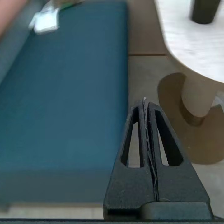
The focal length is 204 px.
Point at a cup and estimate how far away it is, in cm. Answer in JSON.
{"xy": [203, 11], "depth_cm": 46.9}
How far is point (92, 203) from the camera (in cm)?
86.2
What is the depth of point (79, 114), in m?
0.660
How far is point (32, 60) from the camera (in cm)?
86.0
